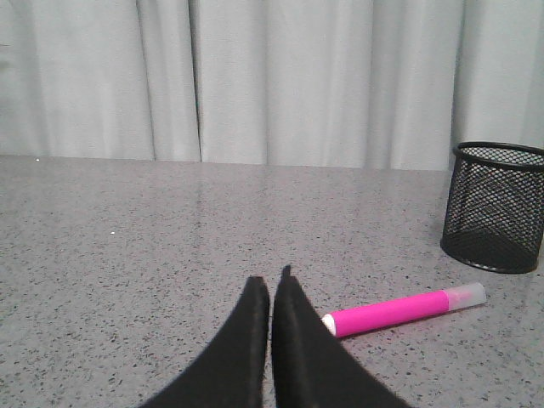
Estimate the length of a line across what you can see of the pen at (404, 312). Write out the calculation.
Actual span ~ 1.6 cm
Edges: (402, 298), (407, 322)
Apparent span = sqrt((407 - 402)**2 + (322 - 298)**2) = 25 px
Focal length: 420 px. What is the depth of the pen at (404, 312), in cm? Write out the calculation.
Distance = focal length * actual span / apparent span = 420 * 1.6 / 25 = 26.9 cm
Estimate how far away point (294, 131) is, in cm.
65.9
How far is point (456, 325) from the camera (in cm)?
28.9
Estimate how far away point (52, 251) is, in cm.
37.0
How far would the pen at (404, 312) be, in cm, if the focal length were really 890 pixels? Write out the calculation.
Distance = focal length * actual span / apparent span = 890 * 1.6 / 25 = 57.0 cm
